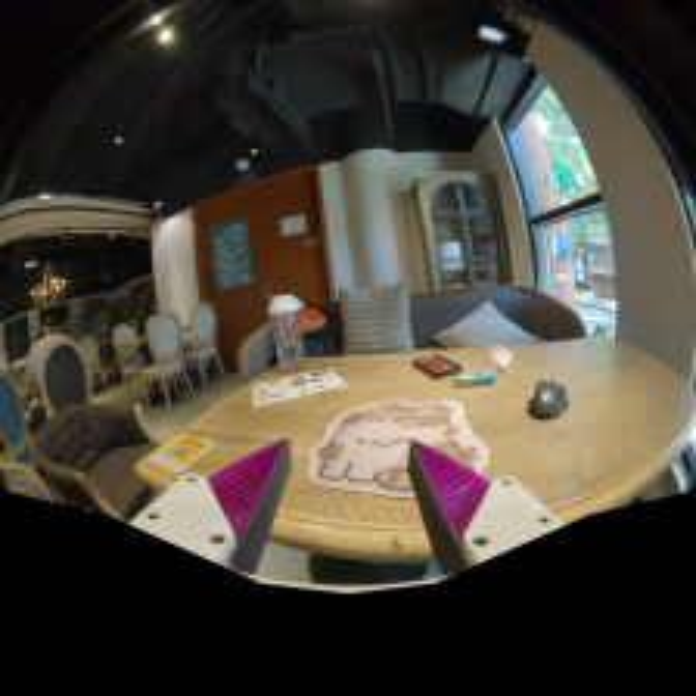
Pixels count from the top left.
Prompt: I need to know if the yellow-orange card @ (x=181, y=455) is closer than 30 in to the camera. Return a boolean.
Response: True

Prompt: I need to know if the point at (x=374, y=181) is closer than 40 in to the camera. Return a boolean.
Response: False

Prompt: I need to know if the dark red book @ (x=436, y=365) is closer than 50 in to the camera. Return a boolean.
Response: True

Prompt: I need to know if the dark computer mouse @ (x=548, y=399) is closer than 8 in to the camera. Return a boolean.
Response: False

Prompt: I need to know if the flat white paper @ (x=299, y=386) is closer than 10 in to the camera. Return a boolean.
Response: False

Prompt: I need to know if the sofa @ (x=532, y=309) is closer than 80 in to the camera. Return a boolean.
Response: True

